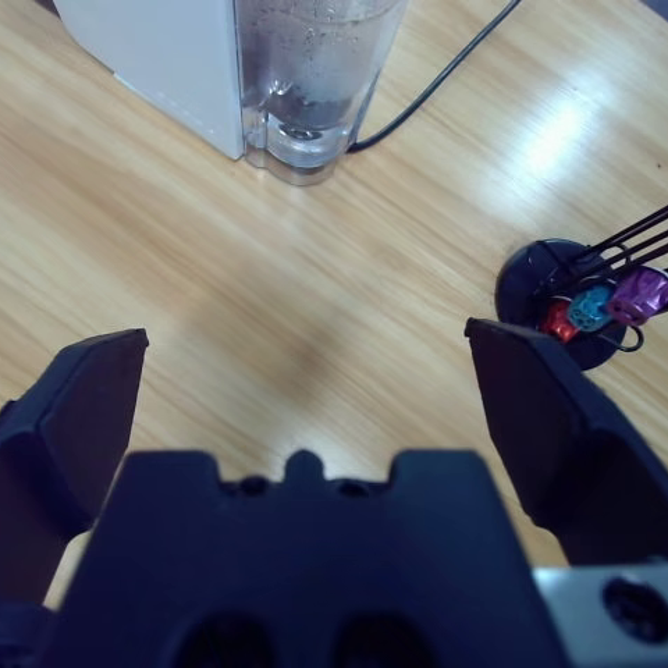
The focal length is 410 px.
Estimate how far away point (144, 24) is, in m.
0.256
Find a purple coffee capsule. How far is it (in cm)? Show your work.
Position in the image: (647, 288)
Edges: (626, 275), (654, 313)
Span in the image = sqrt((654 - 626)^2 + (313 - 275)^2) = 47 px
Physical span: about 2.7 cm
Distance = focal length * physical span / span in the image = 410 * 2.7 / 47 = 23.6 cm
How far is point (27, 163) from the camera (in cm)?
31.7
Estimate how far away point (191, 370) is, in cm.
30.3
